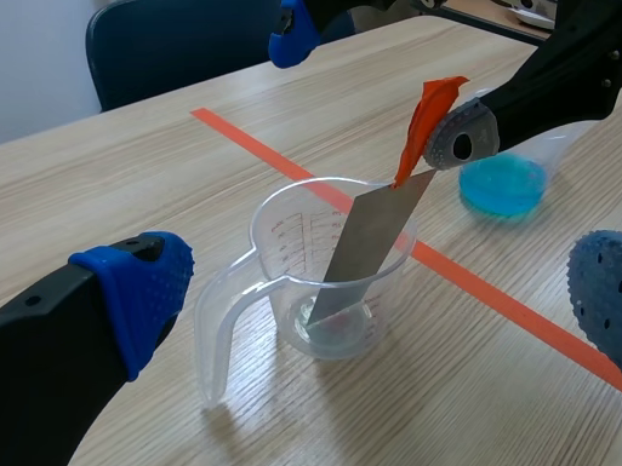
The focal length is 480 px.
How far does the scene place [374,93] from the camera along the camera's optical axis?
60.4cm

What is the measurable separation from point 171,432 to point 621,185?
45.2cm

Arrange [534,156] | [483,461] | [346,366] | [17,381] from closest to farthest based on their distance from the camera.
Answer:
1. [17,381]
2. [483,461]
3. [346,366]
4. [534,156]

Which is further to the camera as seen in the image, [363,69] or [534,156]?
[363,69]

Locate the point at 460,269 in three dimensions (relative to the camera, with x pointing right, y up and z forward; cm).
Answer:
(11.6, -2.8, 36.2)

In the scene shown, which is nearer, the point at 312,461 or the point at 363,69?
the point at 312,461

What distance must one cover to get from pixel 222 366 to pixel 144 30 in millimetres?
526

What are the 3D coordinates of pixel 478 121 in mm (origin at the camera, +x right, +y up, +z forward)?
(61, 40, 168)

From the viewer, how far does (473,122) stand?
0.169 metres

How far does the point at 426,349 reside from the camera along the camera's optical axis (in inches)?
12.07

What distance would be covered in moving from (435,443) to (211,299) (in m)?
0.172

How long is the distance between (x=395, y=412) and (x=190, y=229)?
0.222 meters

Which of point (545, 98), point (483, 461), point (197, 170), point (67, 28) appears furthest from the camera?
point (67, 28)

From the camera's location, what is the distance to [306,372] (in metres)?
0.295

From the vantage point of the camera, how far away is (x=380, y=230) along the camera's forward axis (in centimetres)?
24.6

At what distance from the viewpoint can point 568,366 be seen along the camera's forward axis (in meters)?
0.294

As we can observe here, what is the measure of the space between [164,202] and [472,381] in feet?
0.960

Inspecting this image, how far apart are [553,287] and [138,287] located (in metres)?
0.333

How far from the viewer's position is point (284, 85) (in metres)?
0.619

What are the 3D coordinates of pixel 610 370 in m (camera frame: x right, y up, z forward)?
(0.192, -0.089, 0.291)

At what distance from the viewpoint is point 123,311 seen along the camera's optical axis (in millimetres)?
92

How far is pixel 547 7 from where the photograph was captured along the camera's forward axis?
0.190 metres

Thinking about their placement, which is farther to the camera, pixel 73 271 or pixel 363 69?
pixel 363 69
